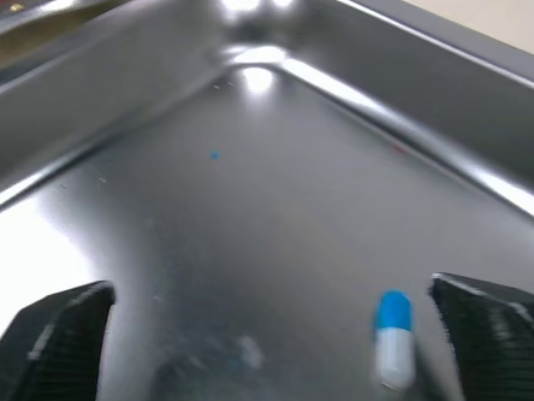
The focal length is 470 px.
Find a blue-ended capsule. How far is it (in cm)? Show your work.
Location: (393, 340)
Edges: (390, 290), (397, 389)
Size in the image = sqrt((397 - 390)^2 + (389 - 290)^2) = 99 px
Real size ≈ 2.4 cm
Depth = focal length * real size / size in the image = 470 * 2.4 / 99 = 11.4 cm
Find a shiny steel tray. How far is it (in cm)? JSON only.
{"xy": [263, 153], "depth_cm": 15.0}
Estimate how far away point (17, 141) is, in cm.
14.6
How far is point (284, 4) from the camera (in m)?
0.162
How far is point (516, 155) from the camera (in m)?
0.127
